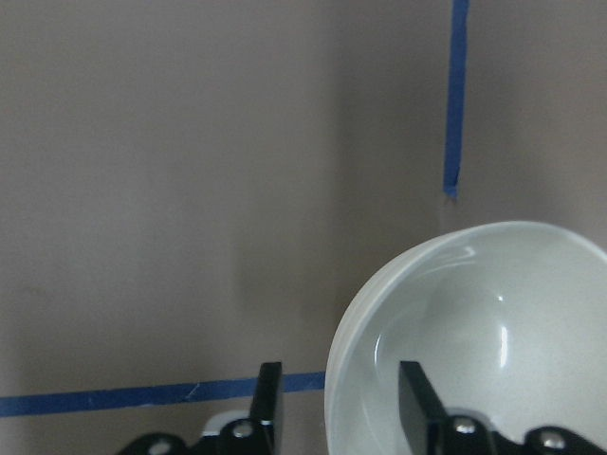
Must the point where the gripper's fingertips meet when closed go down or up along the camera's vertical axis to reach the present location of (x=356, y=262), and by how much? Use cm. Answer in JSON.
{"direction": "up", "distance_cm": 4.0}

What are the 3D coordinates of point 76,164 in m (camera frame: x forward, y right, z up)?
(0.200, -0.105, 0.030)

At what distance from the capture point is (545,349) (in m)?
0.23

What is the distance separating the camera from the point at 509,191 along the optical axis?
9.74 inches

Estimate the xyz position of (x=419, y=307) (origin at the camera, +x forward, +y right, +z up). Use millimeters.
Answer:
(243, 63, -43)

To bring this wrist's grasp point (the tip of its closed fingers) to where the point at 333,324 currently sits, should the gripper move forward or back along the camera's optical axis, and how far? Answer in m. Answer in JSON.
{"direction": "forward", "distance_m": 0.073}

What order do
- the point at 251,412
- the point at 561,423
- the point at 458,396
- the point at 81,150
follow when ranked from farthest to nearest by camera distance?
1. the point at 458,396
2. the point at 561,423
3. the point at 81,150
4. the point at 251,412

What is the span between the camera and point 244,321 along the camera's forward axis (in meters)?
0.22

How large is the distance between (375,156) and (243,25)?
0.297ft

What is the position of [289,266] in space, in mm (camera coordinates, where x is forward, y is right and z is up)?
(225, -8, -19)

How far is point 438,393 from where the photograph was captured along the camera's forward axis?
0.25 meters

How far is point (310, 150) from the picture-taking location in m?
0.22

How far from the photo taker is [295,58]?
0.21 meters

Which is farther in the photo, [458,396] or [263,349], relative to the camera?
[458,396]

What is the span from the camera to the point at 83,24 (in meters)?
0.20

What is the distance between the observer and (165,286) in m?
0.21

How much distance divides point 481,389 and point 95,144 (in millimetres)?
240

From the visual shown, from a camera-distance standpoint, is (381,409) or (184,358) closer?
(184,358)

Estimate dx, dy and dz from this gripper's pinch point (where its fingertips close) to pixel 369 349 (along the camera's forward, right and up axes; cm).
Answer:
(7.8, 2.2, -0.8)

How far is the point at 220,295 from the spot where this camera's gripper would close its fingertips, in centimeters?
8.4

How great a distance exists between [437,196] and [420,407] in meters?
0.14

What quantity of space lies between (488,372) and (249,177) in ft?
0.57

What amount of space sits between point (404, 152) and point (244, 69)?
91mm

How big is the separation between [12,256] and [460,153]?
0.743 ft

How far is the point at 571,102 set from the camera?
250 mm

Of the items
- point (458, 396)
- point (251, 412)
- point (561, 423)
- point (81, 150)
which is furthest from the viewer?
point (458, 396)

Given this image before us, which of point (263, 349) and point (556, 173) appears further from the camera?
point (556, 173)
